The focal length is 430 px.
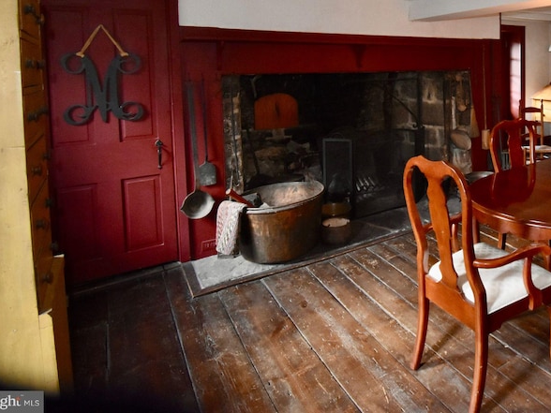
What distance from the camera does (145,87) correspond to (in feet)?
9.00

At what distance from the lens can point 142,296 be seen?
2.66 meters

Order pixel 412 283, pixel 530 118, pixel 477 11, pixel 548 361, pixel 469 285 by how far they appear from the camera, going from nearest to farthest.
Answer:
pixel 469 285 → pixel 548 361 → pixel 412 283 → pixel 477 11 → pixel 530 118

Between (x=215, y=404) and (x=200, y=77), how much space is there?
6.59 ft

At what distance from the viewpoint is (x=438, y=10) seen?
11.3 ft

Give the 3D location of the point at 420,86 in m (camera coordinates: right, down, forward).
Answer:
(1.46, -1.21, 4.38)

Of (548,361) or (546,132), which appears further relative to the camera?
(546,132)

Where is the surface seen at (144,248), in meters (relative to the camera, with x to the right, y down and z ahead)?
(-0.89, 0.29, 2.95)

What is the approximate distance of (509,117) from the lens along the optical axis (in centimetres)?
551

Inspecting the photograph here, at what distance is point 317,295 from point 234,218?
72cm

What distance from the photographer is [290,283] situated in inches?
108

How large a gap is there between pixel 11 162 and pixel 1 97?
0.17 m

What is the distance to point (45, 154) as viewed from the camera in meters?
1.60

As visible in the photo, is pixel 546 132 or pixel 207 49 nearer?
pixel 207 49

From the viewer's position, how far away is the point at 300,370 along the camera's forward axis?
1923mm

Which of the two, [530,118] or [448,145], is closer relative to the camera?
[448,145]

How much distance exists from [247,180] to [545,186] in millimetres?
2337

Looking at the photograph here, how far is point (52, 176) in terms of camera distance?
2571 mm

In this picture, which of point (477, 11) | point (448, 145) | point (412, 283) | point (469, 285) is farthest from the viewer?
point (448, 145)

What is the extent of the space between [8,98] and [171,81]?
5.65ft

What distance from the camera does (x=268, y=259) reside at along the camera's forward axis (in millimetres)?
2957

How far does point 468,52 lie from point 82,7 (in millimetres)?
3437

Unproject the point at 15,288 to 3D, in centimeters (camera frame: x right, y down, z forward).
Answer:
(-73, 23, 122)
